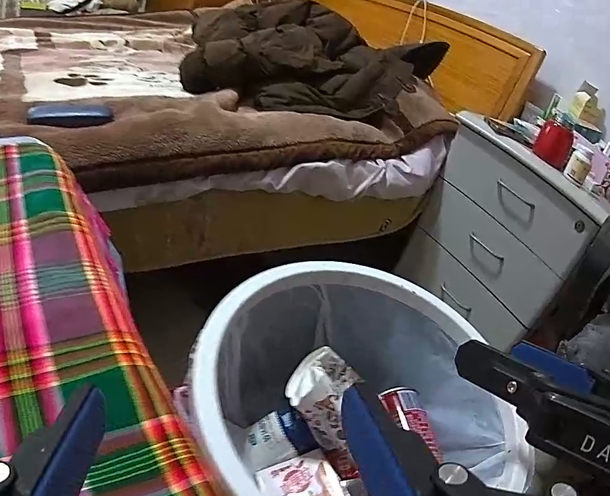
Input: I want to know how far the point at (197,37) is from the camera.
Output: 924 mm
Input: Estimate the camera's range to the point at (547,417).
Output: 119 mm
Input: Range to the point at (202,361)?
Output: 219 mm
Input: Tell me the distance from the viewpoint to the point at (366,230).
Output: 913 mm
